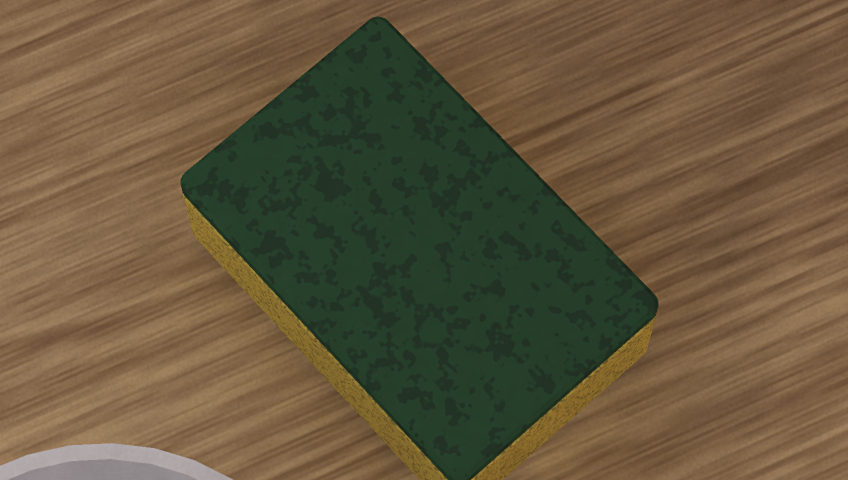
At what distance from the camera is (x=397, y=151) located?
60.5cm

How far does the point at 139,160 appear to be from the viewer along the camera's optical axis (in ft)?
2.105

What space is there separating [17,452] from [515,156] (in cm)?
12.9

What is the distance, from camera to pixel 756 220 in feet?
2.089

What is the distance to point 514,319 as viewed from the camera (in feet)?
1.946

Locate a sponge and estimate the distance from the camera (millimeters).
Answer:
(418, 260), 597 millimeters

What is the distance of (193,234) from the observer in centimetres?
63.3

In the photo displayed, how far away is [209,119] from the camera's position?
0.645 metres

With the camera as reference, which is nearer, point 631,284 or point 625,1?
point 631,284

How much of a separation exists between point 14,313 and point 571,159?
131 mm

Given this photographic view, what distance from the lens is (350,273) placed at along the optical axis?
596 millimetres

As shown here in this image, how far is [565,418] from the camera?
2.014ft

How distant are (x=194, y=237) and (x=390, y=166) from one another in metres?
0.057

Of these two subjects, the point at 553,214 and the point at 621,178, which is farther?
the point at 621,178

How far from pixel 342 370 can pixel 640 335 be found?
0.065 metres

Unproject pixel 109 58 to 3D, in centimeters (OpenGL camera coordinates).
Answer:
(-7.3, 4.2, -65.0)

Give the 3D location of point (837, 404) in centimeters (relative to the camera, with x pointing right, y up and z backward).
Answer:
(9.2, -3.7, -62.3)
